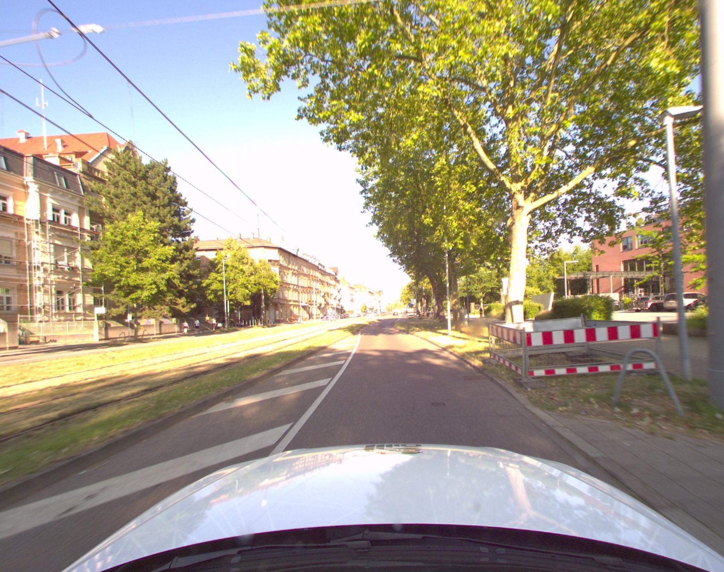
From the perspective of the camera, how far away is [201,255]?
249ft

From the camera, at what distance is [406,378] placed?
8.12m

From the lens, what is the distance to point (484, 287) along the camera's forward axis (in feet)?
215

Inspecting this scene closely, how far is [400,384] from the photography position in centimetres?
750

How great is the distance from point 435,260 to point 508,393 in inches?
1171

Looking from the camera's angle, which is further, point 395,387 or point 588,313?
point 588,313

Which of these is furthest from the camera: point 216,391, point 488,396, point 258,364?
point 258,364

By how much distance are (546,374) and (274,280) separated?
53496 millimetres

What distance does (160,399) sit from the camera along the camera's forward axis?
6777 millimetres

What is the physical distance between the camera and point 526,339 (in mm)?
6306

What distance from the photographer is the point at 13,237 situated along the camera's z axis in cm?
3549

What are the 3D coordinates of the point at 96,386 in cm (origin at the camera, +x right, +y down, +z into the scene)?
(-647, 246, 896)

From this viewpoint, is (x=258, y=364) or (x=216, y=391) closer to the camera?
(x=216, y=391)

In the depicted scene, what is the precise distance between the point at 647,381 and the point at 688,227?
11.0 meters

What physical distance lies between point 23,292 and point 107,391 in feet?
125

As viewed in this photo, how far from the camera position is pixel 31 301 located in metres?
36.1

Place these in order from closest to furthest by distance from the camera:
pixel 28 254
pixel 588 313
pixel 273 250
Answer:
pixel 588 313 < pixel 28 254 < pixel 273 250

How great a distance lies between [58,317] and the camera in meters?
37.7

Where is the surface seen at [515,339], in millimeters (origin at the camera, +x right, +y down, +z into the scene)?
(3168, 1087, 6877)

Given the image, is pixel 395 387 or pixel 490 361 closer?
pixel 395 387

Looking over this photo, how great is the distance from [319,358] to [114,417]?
780 cm

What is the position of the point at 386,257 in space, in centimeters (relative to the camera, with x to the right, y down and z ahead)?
(295, -303, 3924)

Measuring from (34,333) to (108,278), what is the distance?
13.2 m
